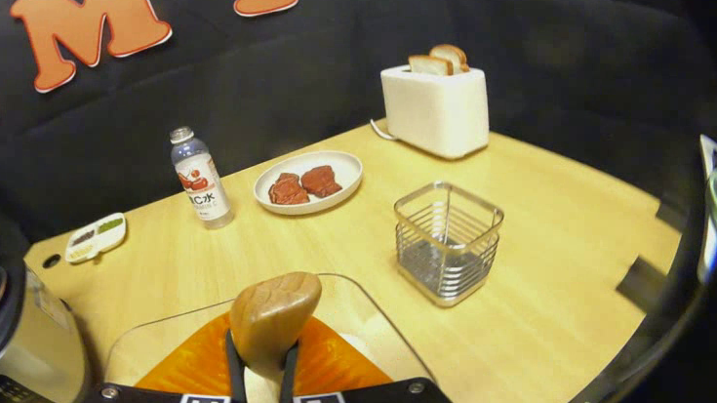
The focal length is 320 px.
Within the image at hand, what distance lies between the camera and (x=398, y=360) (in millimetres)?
250

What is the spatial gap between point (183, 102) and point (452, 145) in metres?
0.58

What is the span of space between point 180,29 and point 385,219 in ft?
2.01

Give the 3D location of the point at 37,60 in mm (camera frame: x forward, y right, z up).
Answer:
(338, -685, 358)

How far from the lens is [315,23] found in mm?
639

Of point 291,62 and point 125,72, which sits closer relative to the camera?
point 125,72

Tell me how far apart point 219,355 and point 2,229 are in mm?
1102

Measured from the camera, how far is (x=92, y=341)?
26.2 cm

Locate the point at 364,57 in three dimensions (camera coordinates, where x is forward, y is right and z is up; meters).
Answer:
(0.740, 0.038, 0.420)

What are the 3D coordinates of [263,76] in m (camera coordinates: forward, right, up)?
(0.647, -0.207, 0.331)

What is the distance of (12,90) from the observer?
1.096 ft

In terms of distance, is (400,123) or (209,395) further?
(400,123)

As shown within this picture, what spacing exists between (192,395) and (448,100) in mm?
516

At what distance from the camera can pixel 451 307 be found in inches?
11.48

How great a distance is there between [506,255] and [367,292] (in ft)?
0.56

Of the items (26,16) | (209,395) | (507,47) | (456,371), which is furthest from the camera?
(507,47)

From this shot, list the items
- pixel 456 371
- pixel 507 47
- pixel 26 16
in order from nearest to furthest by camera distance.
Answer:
pixel 456 371 < pixel 26 16 < pixel 507 47

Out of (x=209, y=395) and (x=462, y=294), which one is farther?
(x=462, y=294)

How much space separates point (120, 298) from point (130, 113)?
0.48m

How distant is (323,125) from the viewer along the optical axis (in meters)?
0.78

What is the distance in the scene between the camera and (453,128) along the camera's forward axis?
1.639 feet

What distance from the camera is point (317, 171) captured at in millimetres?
590

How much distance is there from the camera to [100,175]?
56.9cm
